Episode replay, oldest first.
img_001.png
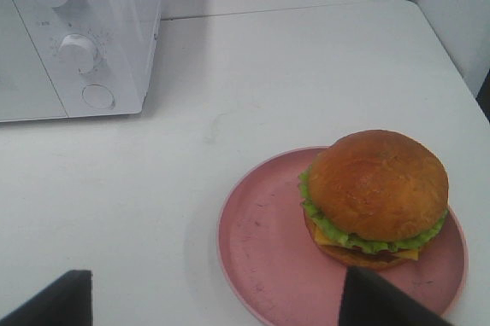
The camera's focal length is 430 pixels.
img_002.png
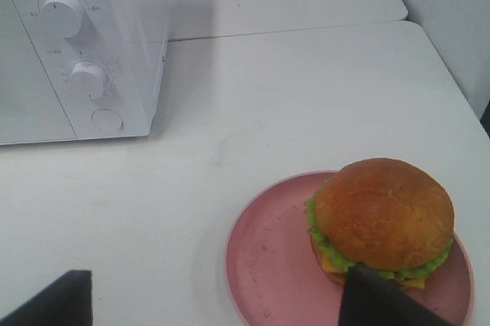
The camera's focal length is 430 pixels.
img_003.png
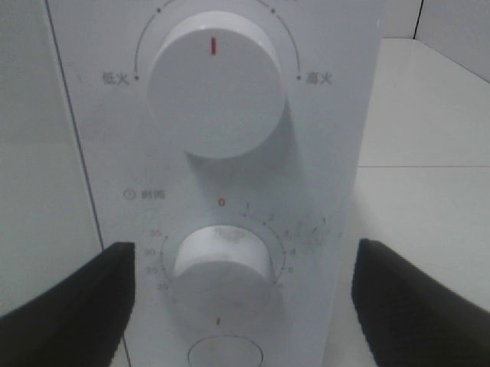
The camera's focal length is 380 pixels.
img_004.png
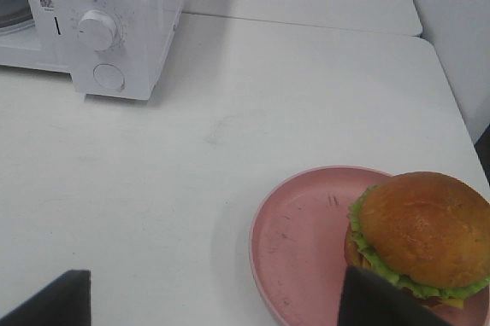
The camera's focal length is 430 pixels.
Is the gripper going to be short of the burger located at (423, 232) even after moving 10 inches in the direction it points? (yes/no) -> No
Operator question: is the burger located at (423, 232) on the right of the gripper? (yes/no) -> Yes
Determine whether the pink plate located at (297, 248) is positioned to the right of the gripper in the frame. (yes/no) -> Yes
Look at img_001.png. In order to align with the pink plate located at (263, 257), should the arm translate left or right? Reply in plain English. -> The answer is right.
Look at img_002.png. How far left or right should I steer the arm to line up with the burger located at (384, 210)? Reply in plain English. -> Roughly 5.1 inches to the right.
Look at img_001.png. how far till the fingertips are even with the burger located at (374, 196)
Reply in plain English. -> I'd say 7.5 inches.
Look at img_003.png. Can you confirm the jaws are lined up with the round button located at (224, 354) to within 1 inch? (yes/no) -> No
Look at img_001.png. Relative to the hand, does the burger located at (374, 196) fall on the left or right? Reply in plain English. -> That's right.
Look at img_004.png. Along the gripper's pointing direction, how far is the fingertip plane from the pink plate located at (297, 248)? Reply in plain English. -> About 10.2 inches, forward only.
